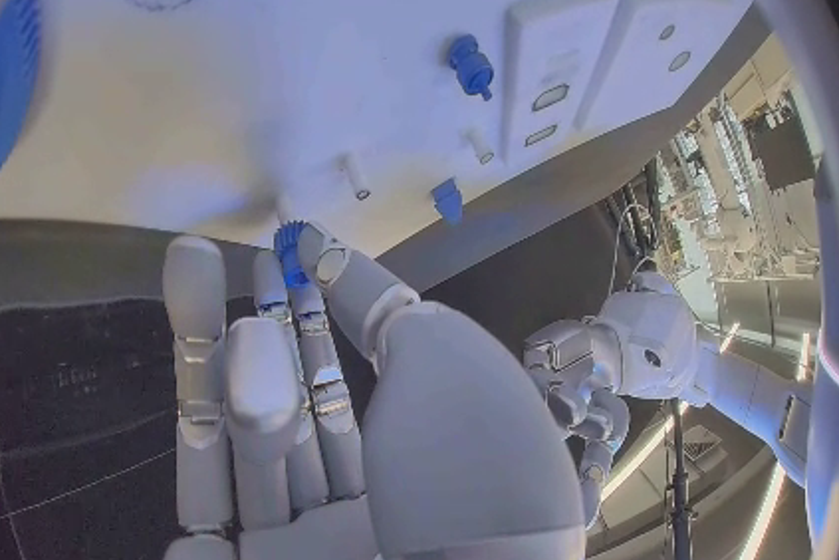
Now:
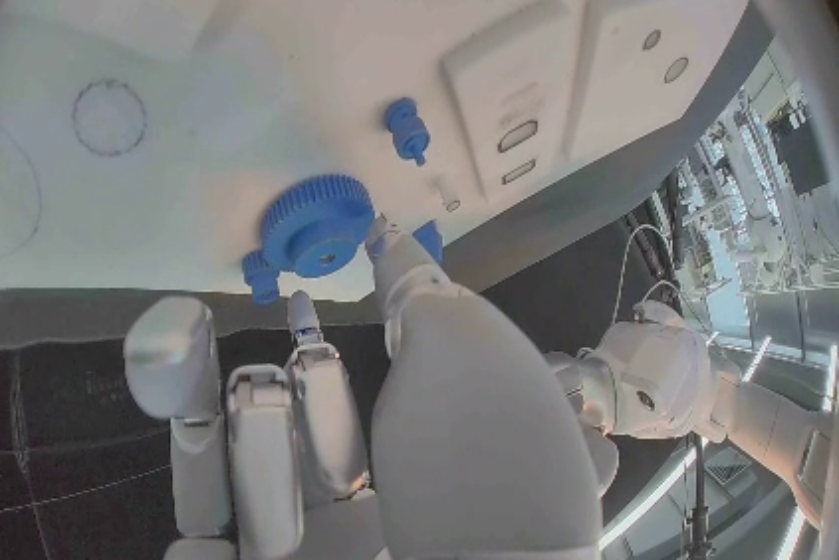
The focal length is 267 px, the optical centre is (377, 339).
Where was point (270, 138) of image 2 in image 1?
[338, 42]
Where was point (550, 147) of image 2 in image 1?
[570, 115]
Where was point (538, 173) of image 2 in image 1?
[555, 140]
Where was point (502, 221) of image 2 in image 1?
[508, 188]
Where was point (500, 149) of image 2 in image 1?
[534, 108]
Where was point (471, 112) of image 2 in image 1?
[522, 64]
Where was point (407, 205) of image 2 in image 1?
[441, 153]
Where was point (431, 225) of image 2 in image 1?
[451, 182]
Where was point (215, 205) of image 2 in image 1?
[254, 116]
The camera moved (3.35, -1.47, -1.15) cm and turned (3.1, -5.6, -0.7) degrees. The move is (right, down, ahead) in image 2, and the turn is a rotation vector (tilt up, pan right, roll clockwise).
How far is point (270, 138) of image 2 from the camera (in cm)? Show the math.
Same point in image 1: (338, 42)
Lens distortion: too large to triangulate
Depth ≈ 8.1 cm
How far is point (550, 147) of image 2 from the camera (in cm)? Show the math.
Same point in image 1: (570, 115)
Lens distortion: too large to triangulate
Depth ≈ 13.1 cm
